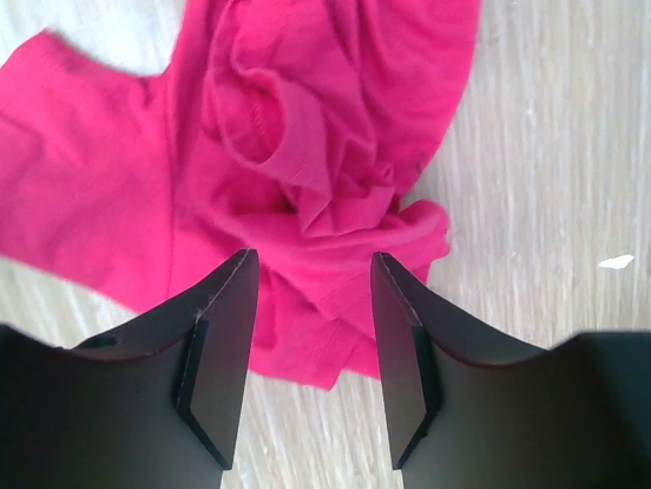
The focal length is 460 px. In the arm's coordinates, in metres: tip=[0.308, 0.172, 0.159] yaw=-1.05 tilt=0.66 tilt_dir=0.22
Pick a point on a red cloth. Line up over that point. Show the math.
Red cloth: pixel (301, 105)
Where the gripper would land: (275, 197)
Offset right in the image ≈ 0.009 m
Offset up in the image ≈ 0.046 m
Image right, in the arm's axes = (cos(yaw), sin(yaw)) = (cos(-1.05), sin(-1.05)) = (0.498, -0.867)
Image up, in the arm's axes = (-sin(yaw), cos(yaw)) = (0.867, 0.498)
Move = offset right · image right + offset up · image up = 0.009 · (0.498, -0.867) + 0.046 · (0.867, 0.498) = (0.044, 0.015) m
Target = tip + move = (0.308, 0.172) + (0.044, 0.015) = (0.352, 0.187) m
Distance to move = √(0.044² + 0.015²) = 0.046 m
Already lined up (within 0.02 m)? 0.046 ≥ 0.02, so no
